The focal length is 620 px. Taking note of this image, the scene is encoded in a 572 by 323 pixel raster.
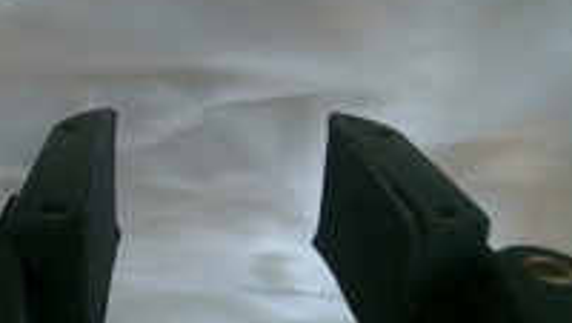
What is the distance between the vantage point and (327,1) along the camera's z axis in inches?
9.10

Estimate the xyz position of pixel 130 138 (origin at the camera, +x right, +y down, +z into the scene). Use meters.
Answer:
(-0.060, -0.009, 0.233)

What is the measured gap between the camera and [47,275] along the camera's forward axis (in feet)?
0.234

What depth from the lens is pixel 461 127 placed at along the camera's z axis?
25.5cm

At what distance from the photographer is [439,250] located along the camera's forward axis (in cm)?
7.8

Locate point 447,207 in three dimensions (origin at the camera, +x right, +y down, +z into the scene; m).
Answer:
(0.019, 0.005, 0.080)

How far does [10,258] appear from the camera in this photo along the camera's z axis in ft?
0.220

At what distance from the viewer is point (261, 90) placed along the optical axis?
23.6 centimetres

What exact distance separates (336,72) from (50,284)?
179mm

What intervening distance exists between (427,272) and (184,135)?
16.9 centimetres

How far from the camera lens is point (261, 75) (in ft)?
0.768

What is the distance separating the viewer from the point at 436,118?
251mm

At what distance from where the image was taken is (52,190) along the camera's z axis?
0.075m

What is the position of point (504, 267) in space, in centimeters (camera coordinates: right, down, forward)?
(2.4, 1.2, 7.6)
